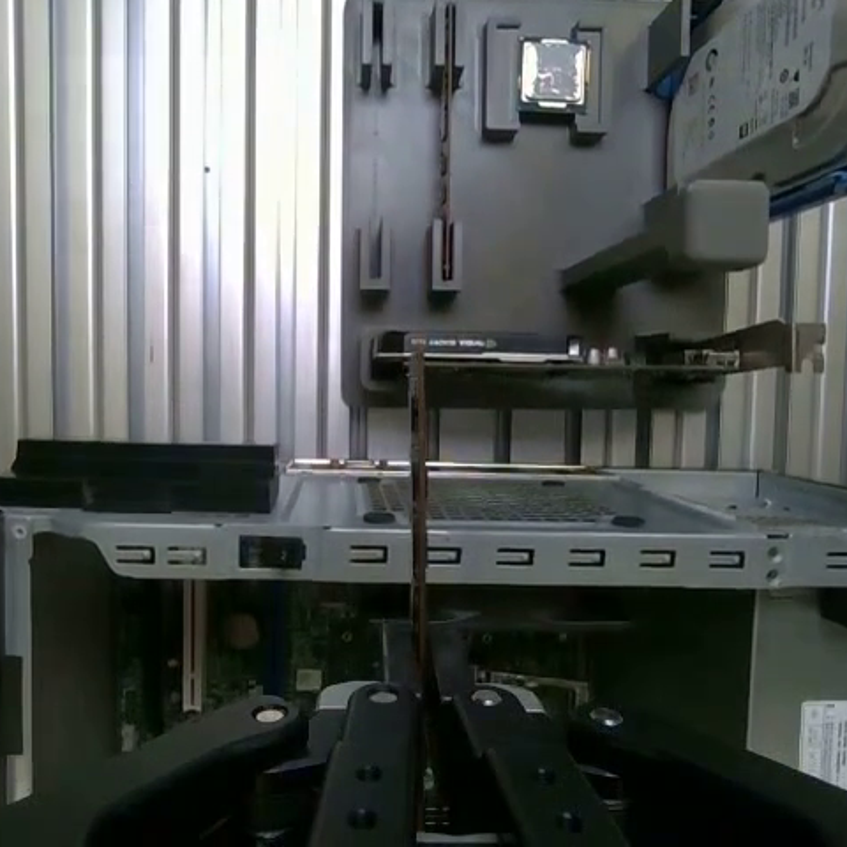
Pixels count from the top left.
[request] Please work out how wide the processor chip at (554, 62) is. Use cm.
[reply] About 3.4 cm.
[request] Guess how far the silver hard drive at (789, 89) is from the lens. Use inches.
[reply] About 10.6 in.
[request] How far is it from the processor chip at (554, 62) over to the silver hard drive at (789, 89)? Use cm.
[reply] About 11.9 cm.
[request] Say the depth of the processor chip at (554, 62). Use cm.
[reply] About 34.9 cm.
